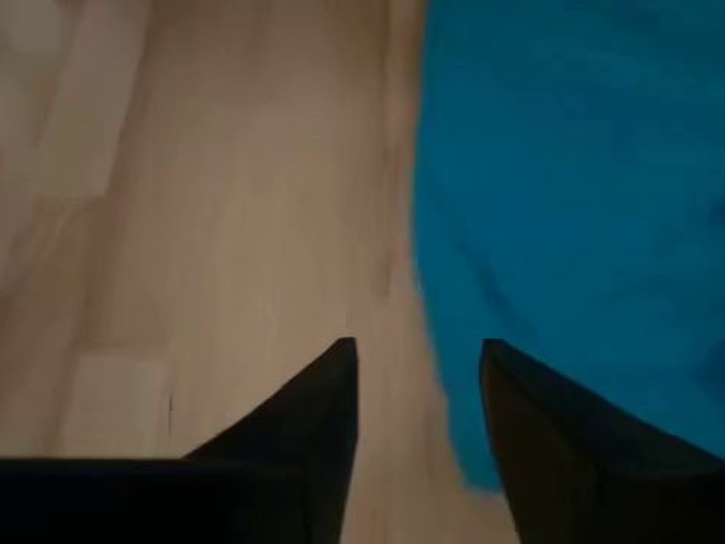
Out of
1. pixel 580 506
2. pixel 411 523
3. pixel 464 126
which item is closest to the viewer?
pixel 580 506

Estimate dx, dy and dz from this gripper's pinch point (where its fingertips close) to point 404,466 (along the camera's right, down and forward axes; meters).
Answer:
(0.002, 0.050, 0.064)

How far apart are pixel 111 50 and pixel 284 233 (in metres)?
0.17

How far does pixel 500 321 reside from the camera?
185 millimetres

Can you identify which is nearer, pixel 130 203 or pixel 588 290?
pixel 588 290

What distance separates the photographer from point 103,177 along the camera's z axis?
248 mm

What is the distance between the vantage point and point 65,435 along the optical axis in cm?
20.1

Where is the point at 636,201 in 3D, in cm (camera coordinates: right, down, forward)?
(10.9, -2.8, 19.3)

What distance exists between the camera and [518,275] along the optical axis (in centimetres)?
19.0

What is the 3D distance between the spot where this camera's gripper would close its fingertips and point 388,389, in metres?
0.08

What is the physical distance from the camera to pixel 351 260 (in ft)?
0.68

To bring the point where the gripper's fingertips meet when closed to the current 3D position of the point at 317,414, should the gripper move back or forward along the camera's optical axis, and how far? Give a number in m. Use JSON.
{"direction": "back", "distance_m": 0.038}

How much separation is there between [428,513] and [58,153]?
0.822 feet

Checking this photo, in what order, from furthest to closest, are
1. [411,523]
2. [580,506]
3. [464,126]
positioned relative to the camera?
[464,126], [411,523], [580,506]

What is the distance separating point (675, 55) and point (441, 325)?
0.16 metres

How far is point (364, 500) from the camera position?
0.562 feet

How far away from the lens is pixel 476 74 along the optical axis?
9.01 inches

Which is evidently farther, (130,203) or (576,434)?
(130,203)

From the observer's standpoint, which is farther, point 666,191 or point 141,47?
point 141,47

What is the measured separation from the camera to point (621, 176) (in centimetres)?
19.8

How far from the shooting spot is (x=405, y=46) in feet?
0.80

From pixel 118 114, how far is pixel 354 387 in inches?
9.34

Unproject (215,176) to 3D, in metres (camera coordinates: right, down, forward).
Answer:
(-0.070, -0.046, 0.235)

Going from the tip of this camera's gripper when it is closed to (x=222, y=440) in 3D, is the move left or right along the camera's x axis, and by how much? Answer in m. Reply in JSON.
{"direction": "left", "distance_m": 0.031}

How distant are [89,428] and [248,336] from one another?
0.07 meters

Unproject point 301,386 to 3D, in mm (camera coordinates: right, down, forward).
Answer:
(-10, 19, 81)

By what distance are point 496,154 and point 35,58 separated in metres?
0.27
